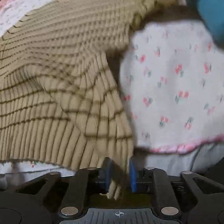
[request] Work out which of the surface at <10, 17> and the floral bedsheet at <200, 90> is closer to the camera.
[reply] The floral bedsheet at <200, 90>.
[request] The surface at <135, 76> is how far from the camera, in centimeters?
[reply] I'd estimate 23.9 centimeters.
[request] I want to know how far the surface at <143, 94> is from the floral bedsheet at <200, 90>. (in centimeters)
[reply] Just about 7.7 centimeters.
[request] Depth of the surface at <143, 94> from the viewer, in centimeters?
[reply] Maybe 22.5 centimeters.
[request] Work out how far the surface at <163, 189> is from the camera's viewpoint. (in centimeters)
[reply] Depth: 7.1 centimeters.
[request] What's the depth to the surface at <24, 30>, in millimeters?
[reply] Close to 391 millimeters.
